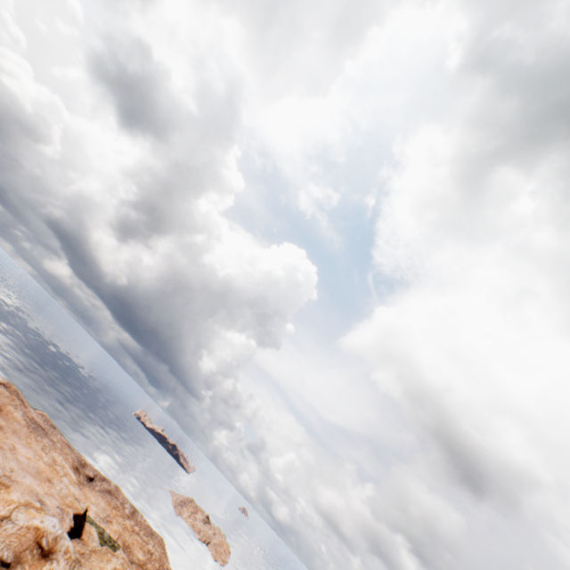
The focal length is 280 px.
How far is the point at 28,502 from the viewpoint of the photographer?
21172 millimetres

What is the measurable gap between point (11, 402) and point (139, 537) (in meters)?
26.5

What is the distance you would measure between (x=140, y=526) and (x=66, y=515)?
72.1ft

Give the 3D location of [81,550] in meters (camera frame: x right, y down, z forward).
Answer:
(-15.80, 20.64, 22.12)

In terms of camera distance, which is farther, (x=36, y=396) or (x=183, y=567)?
(x=36, y=396)

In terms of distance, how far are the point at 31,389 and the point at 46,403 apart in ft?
15.7

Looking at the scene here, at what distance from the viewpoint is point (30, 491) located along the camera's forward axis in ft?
73.8

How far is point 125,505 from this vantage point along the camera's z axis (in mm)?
40750

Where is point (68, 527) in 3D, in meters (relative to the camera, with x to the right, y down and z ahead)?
(-18.51, 20.72, 24.33)

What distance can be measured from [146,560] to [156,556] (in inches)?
120

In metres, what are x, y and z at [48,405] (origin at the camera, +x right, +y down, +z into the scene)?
(-58.49, 29.85, 70.50)

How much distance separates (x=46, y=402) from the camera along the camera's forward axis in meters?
71.2

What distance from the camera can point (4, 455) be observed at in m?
22.8

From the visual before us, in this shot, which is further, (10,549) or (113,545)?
(113,545)

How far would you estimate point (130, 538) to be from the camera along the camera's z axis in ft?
121

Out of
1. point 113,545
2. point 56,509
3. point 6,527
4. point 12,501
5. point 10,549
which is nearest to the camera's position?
point 10,549

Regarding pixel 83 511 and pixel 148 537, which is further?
pixel 148 537

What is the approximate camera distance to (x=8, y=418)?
86.1 feet

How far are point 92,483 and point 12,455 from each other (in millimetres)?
18762

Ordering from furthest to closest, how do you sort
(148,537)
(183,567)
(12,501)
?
(183,567) > (148,537) > (12,501)

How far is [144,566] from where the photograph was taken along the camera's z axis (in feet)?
118

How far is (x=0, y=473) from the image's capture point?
819 inches

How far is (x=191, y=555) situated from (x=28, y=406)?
70311 mm
